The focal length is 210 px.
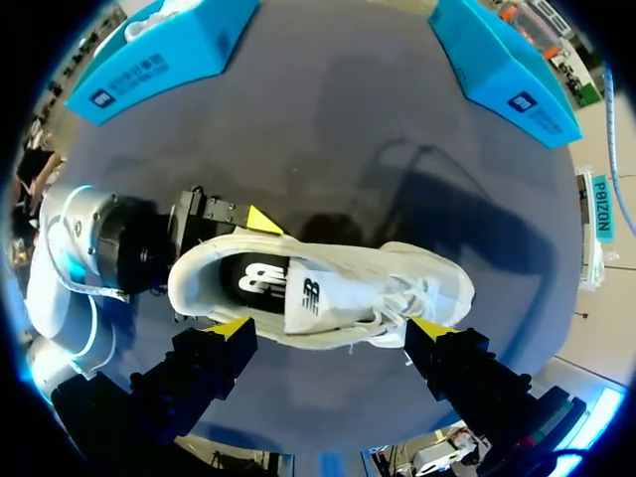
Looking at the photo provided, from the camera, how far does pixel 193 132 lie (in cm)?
20.8

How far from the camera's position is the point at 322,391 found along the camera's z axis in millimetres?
232

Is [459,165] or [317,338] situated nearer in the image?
[317,338]

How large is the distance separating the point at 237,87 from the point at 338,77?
0.476ft

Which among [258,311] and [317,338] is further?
[258,311]

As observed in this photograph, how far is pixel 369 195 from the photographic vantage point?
0.233 metres

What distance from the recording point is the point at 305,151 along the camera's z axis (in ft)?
0.738

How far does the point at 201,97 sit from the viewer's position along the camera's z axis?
206 mm

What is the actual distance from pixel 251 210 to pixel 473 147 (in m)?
0.328

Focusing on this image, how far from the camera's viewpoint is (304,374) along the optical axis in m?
0.229

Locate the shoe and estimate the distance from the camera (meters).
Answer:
[328, 292], 0.142 meters

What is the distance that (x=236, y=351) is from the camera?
0.078 metres

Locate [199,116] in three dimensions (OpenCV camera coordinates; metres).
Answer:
(-0.185, -0.178, 0.208)

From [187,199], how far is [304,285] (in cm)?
13.6

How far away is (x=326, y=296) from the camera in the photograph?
5.55 inches

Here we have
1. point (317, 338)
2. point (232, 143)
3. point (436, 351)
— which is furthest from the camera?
point (232, 143)

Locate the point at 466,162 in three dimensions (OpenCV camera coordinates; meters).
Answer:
(0.201, -0.122, 0.247)

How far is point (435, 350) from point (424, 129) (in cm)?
27.7
